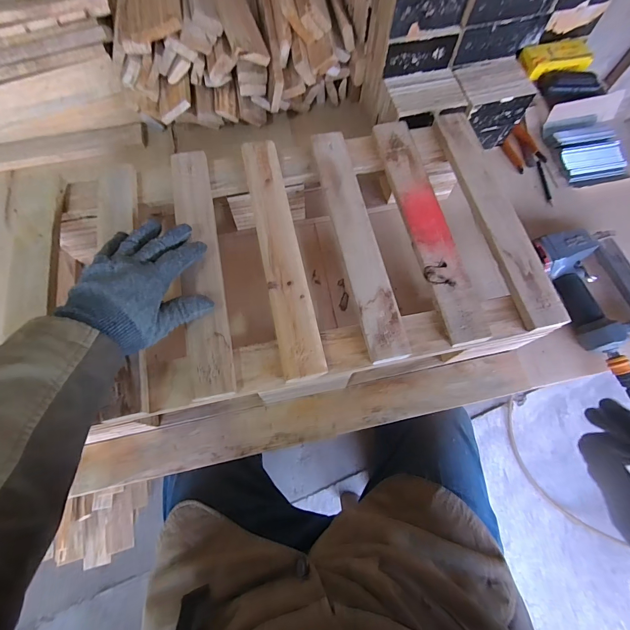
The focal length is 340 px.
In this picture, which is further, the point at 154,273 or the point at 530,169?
the point at 530,169

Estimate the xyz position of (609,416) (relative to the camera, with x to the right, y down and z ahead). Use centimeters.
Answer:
(30.0, 10.3, 35.1)

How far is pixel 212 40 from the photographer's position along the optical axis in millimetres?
562

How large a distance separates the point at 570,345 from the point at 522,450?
0.69 metres

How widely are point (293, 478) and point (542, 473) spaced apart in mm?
755

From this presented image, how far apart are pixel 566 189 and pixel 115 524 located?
121.1cm

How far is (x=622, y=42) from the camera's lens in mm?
1065

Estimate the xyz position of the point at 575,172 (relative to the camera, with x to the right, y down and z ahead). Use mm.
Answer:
(491, -268, 648)

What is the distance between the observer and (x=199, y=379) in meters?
0.38

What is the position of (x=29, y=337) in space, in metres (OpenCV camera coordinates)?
(-0.242, 0.019, 0.291)

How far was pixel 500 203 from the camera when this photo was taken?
0.48 m

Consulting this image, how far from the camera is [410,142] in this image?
50.6 centimetres

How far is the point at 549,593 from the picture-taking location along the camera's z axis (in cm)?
94.1

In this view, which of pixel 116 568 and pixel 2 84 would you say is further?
pixel 116 568

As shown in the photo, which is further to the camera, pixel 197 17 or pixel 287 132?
pixel 287 132

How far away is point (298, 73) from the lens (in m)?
0.59

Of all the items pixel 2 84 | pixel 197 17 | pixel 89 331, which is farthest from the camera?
pixel 2 84

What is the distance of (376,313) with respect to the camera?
40.9 centimetres

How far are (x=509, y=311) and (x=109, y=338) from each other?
461 mm

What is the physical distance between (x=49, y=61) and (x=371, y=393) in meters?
0.79

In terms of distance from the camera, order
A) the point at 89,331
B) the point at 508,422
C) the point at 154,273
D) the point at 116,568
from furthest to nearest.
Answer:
the point at 508,422
the point at 116,568
the point at 154,273
the point at 89,331

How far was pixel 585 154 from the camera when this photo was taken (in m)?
0.67

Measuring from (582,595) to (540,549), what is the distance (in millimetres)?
137
